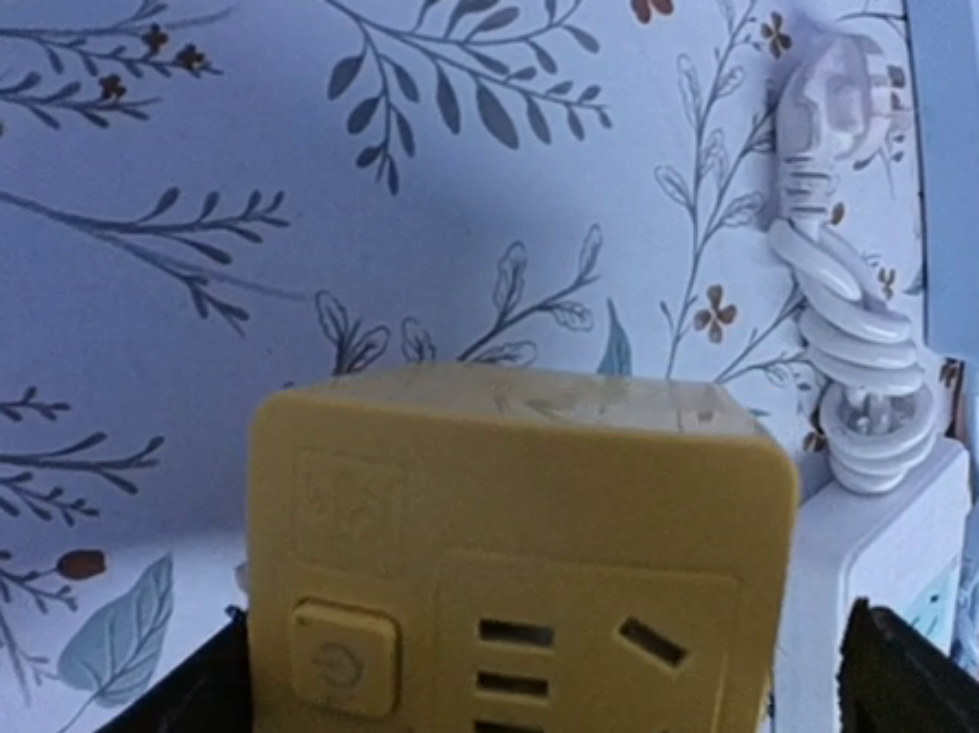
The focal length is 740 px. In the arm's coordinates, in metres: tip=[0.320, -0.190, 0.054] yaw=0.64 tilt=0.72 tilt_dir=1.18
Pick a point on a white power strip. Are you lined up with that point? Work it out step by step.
White power strip: pixel (888, 548)
Spot straight below the gripper: (567, 652)
Error right in the picture: about 0.129 m
Error up in the picture: about -0.035 m, ignoring height (the point only appears above the landing spot because of the viewpoint)
Picture right, in the arm's axes = (cos(yaw), sin(yaw)) = (cos(0.64), sin(0.64)) = (0.802, 0.597)
Picture up, in the arm's axes = (-sin(yaw), cos(yaw)) = (-0.597, 0.802)
Move = error right * picture right + error up * picture up = 0.129 * (0.802, 0.597) + (-0.035) * (-0.597, 0.802) = (0.124, 0.049) m
New position = tip + move = (0.320, -0.190) + (0.124, 0.049) = (0.444, -0.141) m
Length of the move = sqrt(0.124^2 + 0.049^2) = 0.133 m
Lined up (within 0.02 m)? 0.133 >= 0.02, so no
